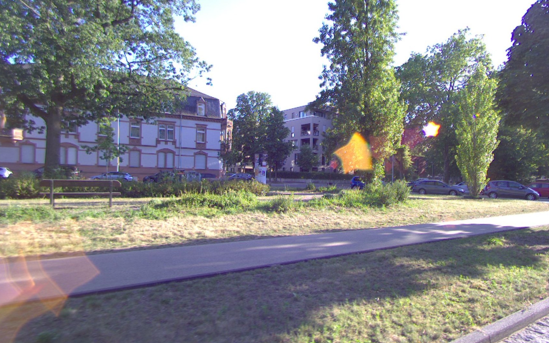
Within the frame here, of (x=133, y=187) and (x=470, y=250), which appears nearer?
(x=470, y=250)

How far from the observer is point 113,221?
23.8 feet

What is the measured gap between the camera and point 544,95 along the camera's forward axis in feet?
21.0

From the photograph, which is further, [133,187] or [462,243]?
[133,187]

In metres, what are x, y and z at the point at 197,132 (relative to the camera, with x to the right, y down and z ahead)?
(-11.46, -5.53, 47.80)

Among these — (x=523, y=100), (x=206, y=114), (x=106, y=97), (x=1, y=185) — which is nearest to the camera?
(x=523, y=100)

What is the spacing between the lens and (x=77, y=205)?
32.3ft

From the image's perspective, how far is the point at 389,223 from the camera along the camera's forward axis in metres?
9.41

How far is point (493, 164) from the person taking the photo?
37.5 metres

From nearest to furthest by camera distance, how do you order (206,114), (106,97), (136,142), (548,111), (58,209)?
1. (548,111)
2. (58,209)
3. (106,97)
4. (136,142)
5. (206,114)

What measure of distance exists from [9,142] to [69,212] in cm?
3922

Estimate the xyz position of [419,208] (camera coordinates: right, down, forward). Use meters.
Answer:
(6.03, 1.46, 13.00)

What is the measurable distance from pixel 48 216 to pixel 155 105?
2543cm

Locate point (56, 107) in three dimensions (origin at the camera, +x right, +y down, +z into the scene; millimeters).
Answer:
(-16260, -4613, 24265)

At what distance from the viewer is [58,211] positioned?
26.5 ft

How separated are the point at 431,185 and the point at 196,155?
105ft

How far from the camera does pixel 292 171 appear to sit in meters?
60.7

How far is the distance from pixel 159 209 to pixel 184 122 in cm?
3956

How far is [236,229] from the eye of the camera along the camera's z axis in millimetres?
7571

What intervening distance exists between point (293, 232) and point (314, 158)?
53640 millimetres

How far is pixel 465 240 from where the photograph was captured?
7235 millimetres

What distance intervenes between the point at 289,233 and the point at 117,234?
3698 mm

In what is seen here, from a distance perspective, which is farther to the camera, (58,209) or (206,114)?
(206,114)
